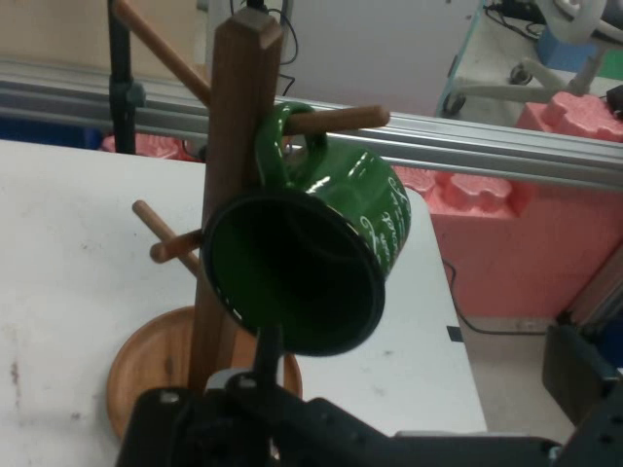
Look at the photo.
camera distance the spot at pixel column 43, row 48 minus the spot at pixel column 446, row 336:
0.286 m
